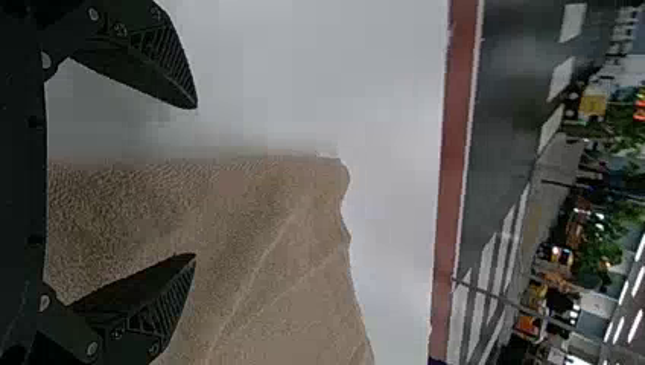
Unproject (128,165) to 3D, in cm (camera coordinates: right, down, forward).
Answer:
(-10.5, -0.9, 17.8)

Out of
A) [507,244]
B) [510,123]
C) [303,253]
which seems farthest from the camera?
[507,244]

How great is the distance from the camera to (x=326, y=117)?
0.280 metres

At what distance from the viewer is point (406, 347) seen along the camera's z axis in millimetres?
561

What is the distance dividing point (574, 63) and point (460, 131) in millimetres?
5799

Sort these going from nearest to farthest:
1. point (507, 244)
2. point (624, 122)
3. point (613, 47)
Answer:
point (507, 244) < point (624, 122) < point (613, 47)

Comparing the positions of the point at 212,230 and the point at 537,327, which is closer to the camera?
the point at 212,230

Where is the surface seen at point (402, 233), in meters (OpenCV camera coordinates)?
(0.107, 0.071, 0.444)

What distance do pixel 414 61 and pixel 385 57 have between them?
6.0cm

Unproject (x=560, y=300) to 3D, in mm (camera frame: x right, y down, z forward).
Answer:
(5467, 2747, 7491)

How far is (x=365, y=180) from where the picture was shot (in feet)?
1.141

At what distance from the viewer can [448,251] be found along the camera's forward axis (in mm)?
3213

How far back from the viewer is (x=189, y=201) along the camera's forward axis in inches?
8.18

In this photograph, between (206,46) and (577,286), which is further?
(577,286)

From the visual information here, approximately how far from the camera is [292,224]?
10.92 inches

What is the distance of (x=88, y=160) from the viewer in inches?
6.53

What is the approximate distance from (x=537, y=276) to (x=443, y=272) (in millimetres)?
5754

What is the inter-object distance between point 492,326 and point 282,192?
703.3cm

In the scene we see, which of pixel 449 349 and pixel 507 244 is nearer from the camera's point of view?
pixel 449 349

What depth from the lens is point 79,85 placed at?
15.2cm

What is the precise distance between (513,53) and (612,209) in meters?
8.776

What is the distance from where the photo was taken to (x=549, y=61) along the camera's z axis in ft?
15.803

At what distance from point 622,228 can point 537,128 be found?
652.5cm
